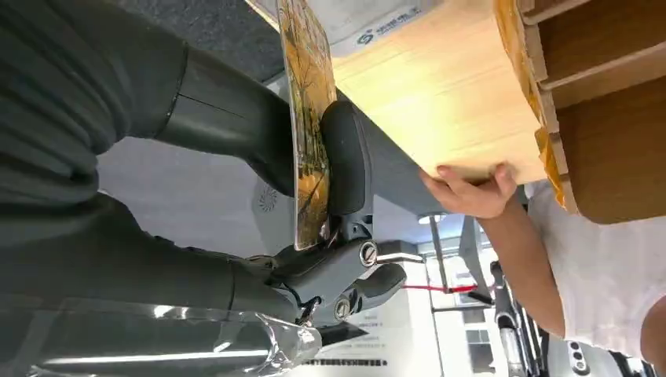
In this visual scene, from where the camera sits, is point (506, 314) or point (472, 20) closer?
point (472, 20)

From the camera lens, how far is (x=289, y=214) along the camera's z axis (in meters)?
1.209

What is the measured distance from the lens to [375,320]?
16.813 feet

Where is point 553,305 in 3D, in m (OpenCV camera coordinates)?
(0.458, 0.240, 0.701)

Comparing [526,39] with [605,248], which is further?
[605,248]

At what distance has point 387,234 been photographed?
4901 mm

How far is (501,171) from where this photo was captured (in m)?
0.467

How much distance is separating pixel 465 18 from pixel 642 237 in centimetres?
67.4

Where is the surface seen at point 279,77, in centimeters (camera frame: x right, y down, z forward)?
(-21.9, -46.4, 138.6)

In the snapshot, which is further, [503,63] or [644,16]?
[503,63]

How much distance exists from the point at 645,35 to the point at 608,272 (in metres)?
0.730

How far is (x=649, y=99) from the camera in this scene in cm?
15.4

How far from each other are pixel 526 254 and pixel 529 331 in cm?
122.8

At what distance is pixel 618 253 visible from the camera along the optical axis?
647mm

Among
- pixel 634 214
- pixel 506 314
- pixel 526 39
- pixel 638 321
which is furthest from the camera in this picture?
pixel 506 314

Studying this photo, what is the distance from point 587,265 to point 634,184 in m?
0.659

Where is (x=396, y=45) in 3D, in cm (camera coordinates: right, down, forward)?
(4.3, -10.1, 23.4)

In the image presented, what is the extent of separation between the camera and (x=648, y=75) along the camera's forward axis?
154 mm

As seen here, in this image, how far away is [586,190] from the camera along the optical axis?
16.0 centimetres

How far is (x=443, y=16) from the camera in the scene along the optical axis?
0.214 m

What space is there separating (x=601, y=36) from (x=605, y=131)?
2.83 inches

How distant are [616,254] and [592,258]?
39 millimetres

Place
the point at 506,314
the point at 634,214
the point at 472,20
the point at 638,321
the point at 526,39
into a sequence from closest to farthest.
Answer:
1. the point at 526,39
2. the point at 634,214
3. the point at 472,20
4. the point at 638,321
5. the point at 506,314
